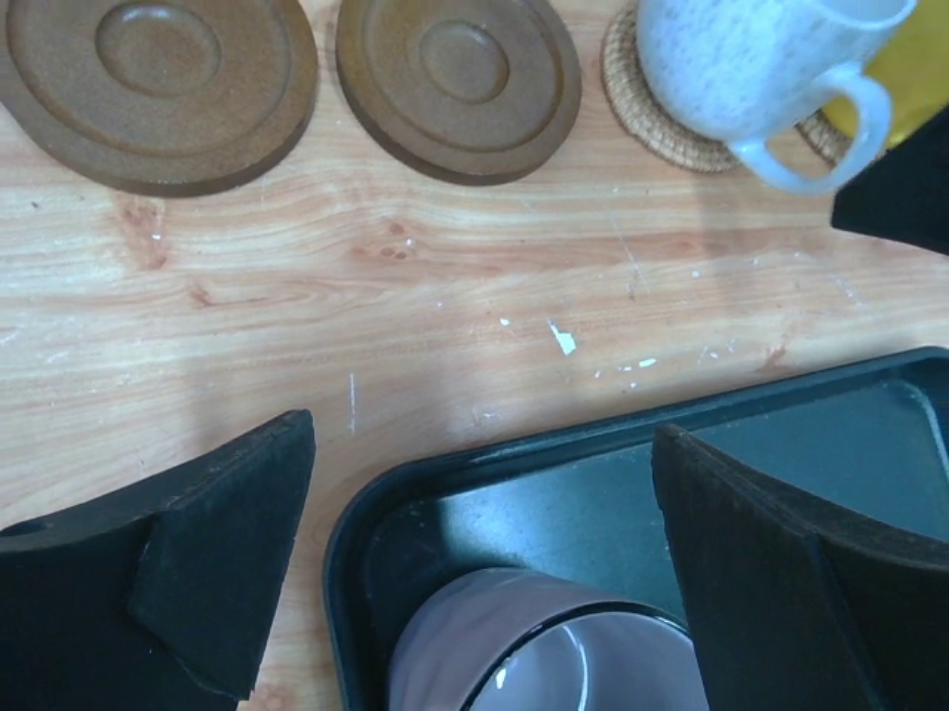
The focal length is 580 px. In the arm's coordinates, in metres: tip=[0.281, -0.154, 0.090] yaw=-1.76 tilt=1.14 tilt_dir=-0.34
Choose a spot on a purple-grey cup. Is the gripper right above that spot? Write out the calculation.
Purple-grey cup: pixel (550, 652)
Where the gripper would land: (431, 449)
Offset right in the picture: about 0.054 m
Offset up in the picture: about -0.072 m
Picture right, in the arm's axes = (cos(yaw), sin(yaw)) = (cos(-1.76), sin(-1.76)) = (-0.188, -0.982)
Picture up, in the arm's axes = (-sin(yaw), cos(yaw)) = (0.982, -0.188)
Move = offset right * picture right + offset up * picture up = 0.054 * (-0.188, -0.982) + (-0.072) * (0.982, -0.188) = (-0.081, -0.039) m
New position = tip + move = (0.281, -0.154) + (-0.081, -0.039) = (0.200, -0.193) m
Distance to move = sqrt((-0.081)^2 + (-0.039)^2) = 0.090 m
Lined up (within 0.02 m)? 0.090 >= 0.02, so no
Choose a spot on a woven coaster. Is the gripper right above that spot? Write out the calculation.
Woven coaster: pixel (638, 104)
Where the gripper would land: (431, 449)
Offset right in the picture: about 0.097 m
Offset up in the picture: about 0.171 m
Picture right, in the arm's axes = (cos(yaw), sin(yaw)) = (cos(-1.76), sin(-1.76)) = (-0.188, -0.982)
Picture up, in the arm's axes = (-sin(yaw), cos(yaw)) = (0.982, -0.188)
Move = offset right * picture right + offset up * picture up = 0.097 * (-0.188, -0.982) + 0.171 * (0.982, -0.188) = (0.150, -0.127) m
New position = tip + move = (0.281, -0.154) + (0.150, -0.127) = (0.431, -0.281) m
Distance to move = sqrt(0.150^2 + (-0.127)^2) = 0.197 m
Lined up (within 0.02 m)? 0.197 >= 0.02, so no
